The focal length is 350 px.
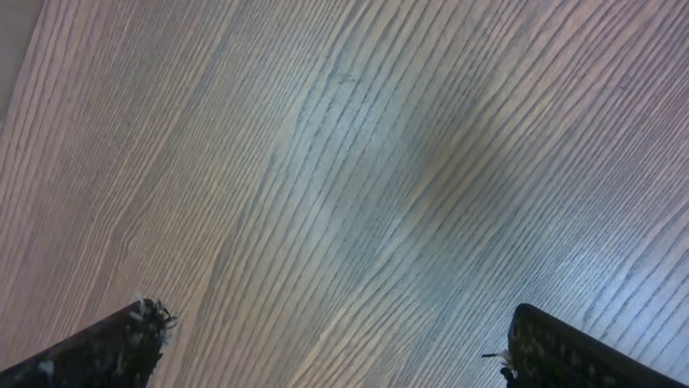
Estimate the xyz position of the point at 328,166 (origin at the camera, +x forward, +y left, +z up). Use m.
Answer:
(0.296, 0.011, 0.022)

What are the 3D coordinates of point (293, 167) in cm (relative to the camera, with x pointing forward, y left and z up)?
(30.1, 4.1, 2.2)

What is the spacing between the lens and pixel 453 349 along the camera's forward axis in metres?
0.301

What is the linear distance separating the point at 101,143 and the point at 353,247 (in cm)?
25.7

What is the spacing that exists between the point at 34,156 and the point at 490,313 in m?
0.452

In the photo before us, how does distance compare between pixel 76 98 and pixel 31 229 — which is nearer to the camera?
pixel 76 98

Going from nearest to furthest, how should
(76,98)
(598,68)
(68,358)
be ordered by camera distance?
(68,358) < (598,68) < (76,98)

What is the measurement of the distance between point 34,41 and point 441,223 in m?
0.408

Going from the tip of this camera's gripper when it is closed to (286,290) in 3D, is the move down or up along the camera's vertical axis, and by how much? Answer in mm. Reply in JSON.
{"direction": "down", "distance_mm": 54}

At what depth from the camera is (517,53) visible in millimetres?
262

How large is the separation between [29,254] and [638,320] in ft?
1.861

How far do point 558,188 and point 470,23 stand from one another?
0.471ft

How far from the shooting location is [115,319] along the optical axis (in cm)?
7.7

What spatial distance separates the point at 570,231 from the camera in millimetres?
273

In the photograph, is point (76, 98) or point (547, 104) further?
point (76, 98)

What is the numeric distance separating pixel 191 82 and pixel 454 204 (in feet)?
0.817

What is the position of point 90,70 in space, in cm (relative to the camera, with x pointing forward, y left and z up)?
(31.9, 23.1, 11.3)

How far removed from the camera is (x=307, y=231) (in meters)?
0.307

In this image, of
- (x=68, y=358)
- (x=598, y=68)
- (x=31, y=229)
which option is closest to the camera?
(x=68, y=358)

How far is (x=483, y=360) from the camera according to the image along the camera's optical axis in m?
0.298

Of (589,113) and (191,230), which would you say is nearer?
(589,113)

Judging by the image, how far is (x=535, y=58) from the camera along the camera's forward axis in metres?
0.260

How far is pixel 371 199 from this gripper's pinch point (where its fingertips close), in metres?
0.203

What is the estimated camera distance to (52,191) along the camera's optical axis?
344 millimetres

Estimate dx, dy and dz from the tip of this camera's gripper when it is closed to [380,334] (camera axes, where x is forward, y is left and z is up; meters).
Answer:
(0.214, -0.035, -0.091)

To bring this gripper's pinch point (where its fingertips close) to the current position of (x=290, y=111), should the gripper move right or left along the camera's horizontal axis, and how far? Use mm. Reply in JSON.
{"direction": "left", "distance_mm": 43}

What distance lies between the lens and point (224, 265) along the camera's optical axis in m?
0.324
